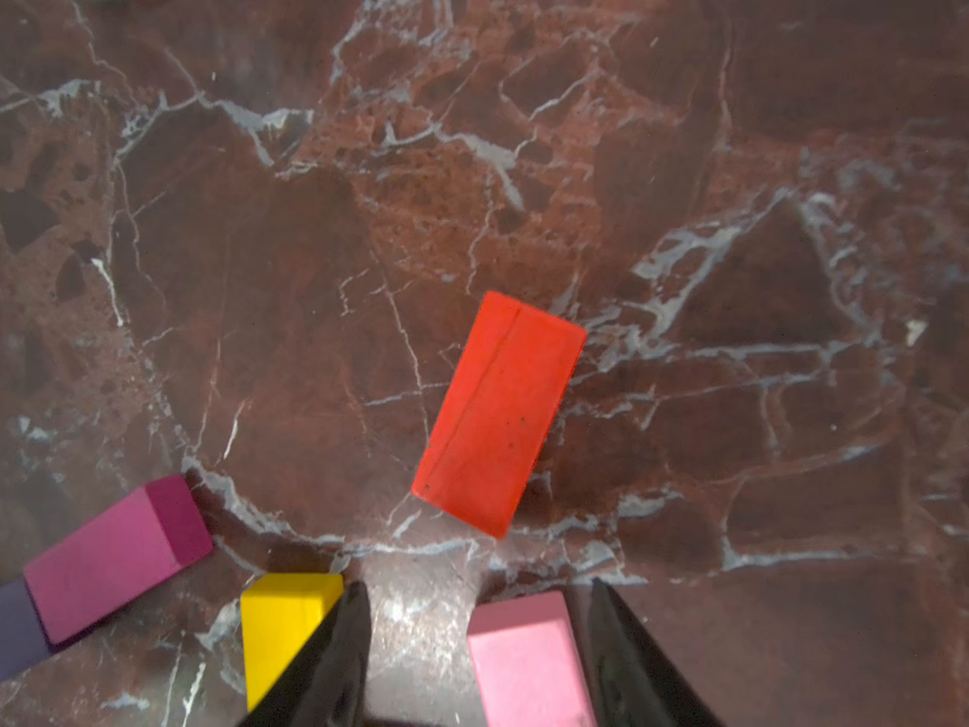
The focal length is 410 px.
Question: Up or down from the gripper's aim in the wrist cam: how far to the red block near (523, 346)?
1: up by 42 mm 2: down by 42 mm
Answer: 1

Question: How far should you strafe to line up with the red block near (523, 346)?
Answer: Right by 12 mm.

Question: would 70 mm of forward travel leave the gripper short of the pink block near (148, 536)
1: No 2: Yes
Answer: 1

